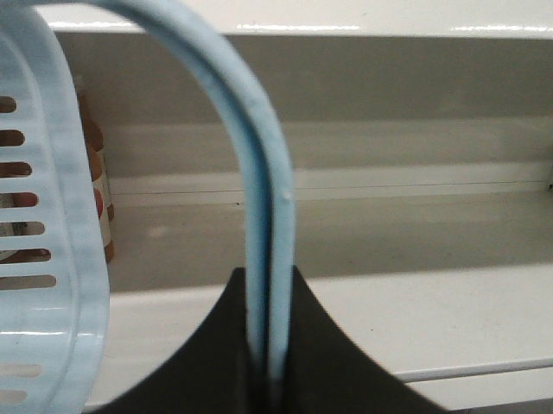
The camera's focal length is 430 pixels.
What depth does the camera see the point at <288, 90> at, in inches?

21.5 in

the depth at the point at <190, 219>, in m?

0.571 m

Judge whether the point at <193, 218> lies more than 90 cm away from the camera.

No

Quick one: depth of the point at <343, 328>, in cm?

39.8 cm

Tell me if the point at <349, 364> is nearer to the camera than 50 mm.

No

